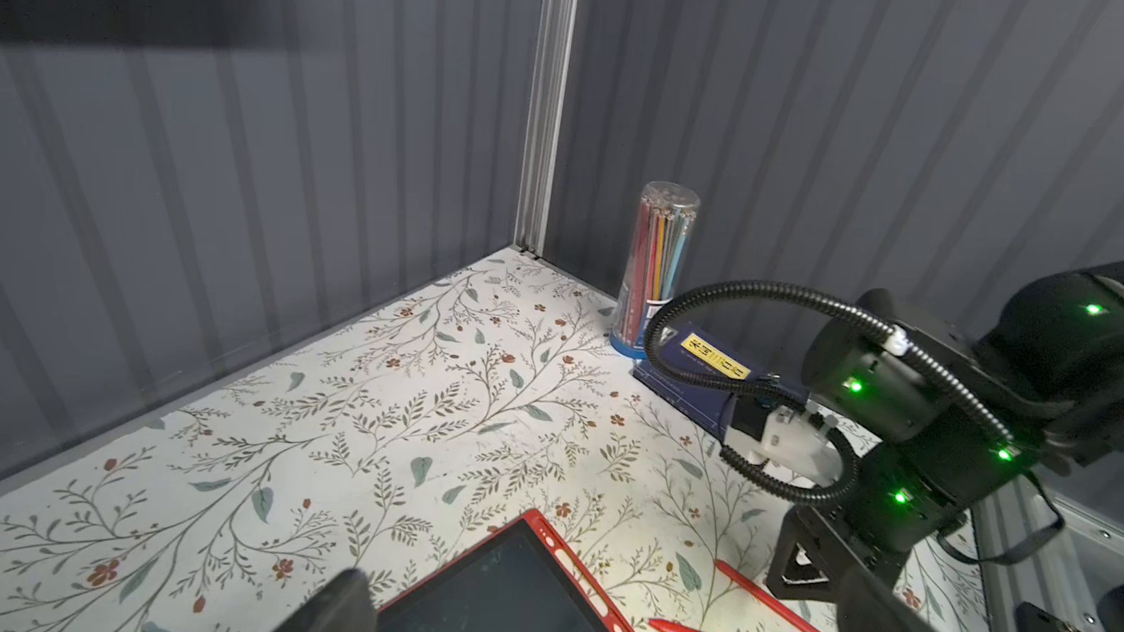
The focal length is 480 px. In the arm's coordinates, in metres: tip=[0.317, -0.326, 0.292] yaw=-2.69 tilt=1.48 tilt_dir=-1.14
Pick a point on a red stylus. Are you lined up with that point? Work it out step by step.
Red stylus: pixel (665, 628)
Spot straight below the gripper: below the image
Gap right in the image ≈ 0.100 m
Gap up in the image ≈ 0.139 m
Image right, in the arm's axes = (cos(yaw), sin(yaw)) = (cos(-2.69), sin(-2.69)) = (-0.900, -0.436)
Image up, in the arm's axes = (-sin(yaw), cos(yaw)) = (0.436, -0.900)
Move = gap right × image right + gap up × image up = 0.100 × (-0.900, -0.436) + 0.139 × (0.436, -0.900) = (-0.029, -0.169) m
Goal = tip + move = (0.317, -0.326) + (-0.029, -0.169) = (0.288, -0.495) m
Distance to move = √((-0.029)² + (-0.169)²) = 0.171 m
Lined up (within 0.02 m)? 0.171 ≥ 0.02, so no
